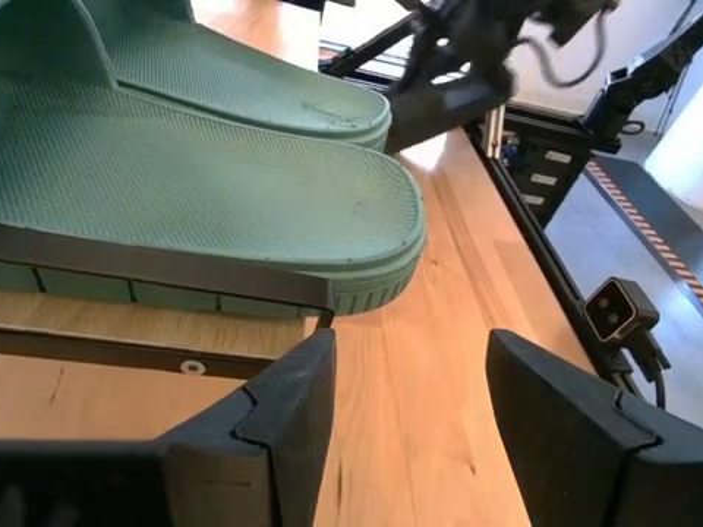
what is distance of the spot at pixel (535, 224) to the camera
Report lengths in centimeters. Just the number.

54.4

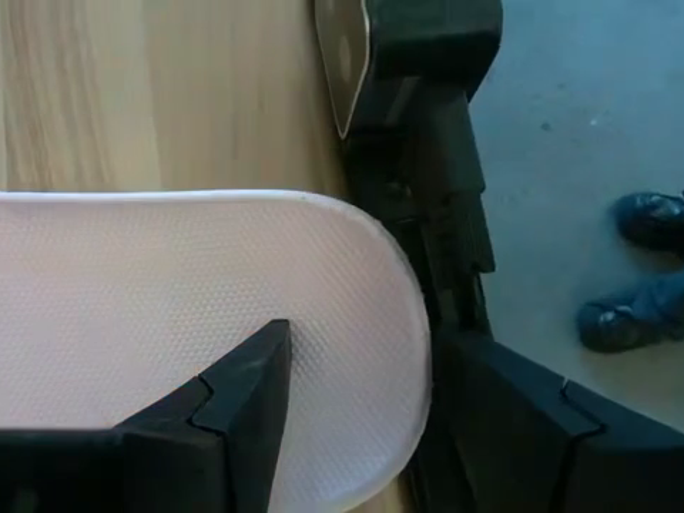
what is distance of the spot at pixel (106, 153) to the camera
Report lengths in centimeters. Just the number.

12.8

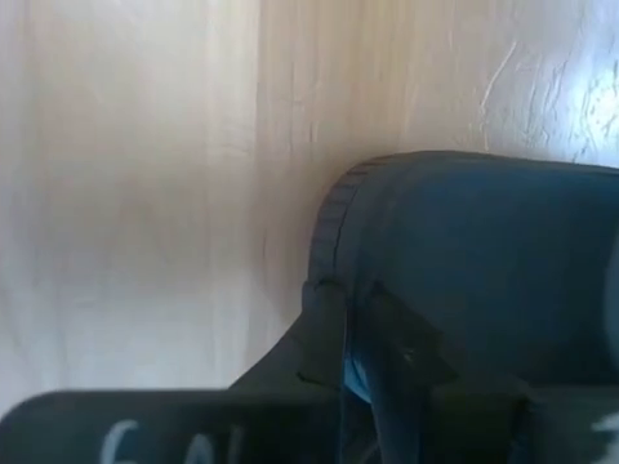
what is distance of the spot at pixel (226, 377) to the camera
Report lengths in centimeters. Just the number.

12.8

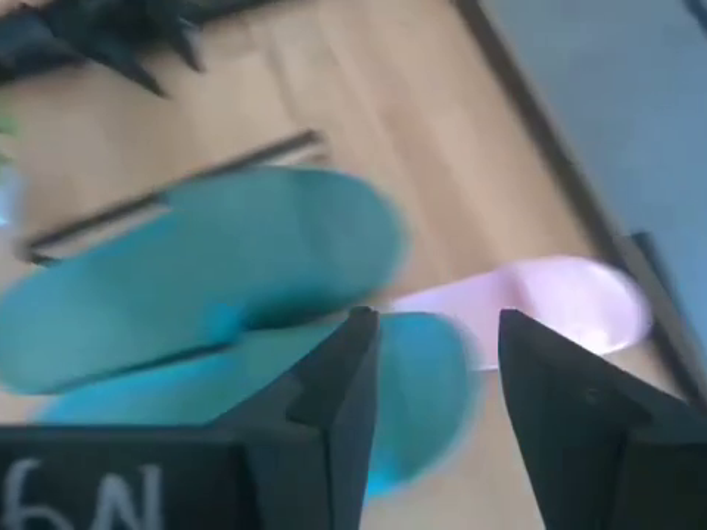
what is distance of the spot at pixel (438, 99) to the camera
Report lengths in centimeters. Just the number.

54.5

